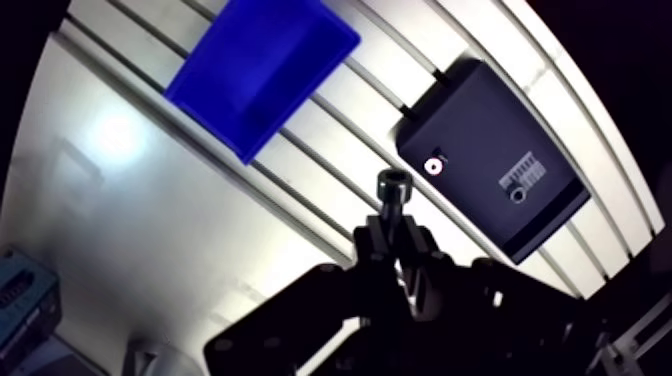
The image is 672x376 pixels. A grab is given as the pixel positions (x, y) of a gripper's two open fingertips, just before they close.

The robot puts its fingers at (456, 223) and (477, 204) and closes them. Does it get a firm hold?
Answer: Yes

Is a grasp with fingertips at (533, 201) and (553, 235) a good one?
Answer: Yes

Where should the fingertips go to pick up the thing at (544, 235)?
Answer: [[450, 213], [466, 198]]

